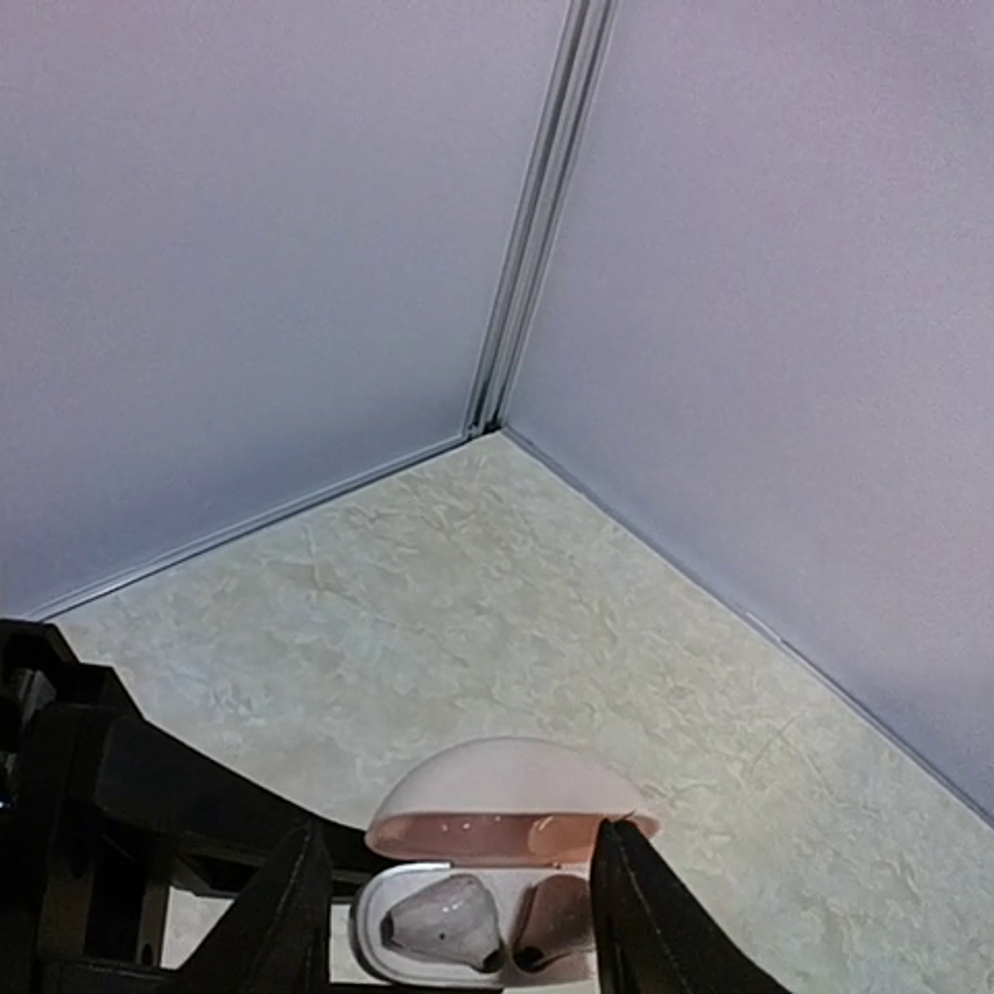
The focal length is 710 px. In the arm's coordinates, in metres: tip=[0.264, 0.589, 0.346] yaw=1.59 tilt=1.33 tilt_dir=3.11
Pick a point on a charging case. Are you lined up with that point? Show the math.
Charging case: pixel (506, 812)
Spot straight below the gripper: (458, 861)
Gap right in the picture ≈ 0.007 m
Gap up in the picture ≈ 0.007 m
Picture right, in the arm's axes = (cos(yaw), sin(yaw)) = (cos(1.59), sin(1.59)) = (-0.019, 1.000)
Picture up, in the arm's axes = (-sin(yaw), cos(yaw)) = (-1.000, -0.019)
Move = gap right * picture right + gap up * picture up = 0.007 * (-0.019, 1.000) + 0.007 * (-1.000, -0.019) = (-0.007, 0.007) m
New position = tip + move = (0.264, 0.589) + (-0.007, 0.007) = (0.257, 0.596) m
Distance to move = sqrt((-0.007)^2 + 0.007^2) = 0.010 m
Lined up (within 0.02 m)? 0.010 < 0.02, so yes
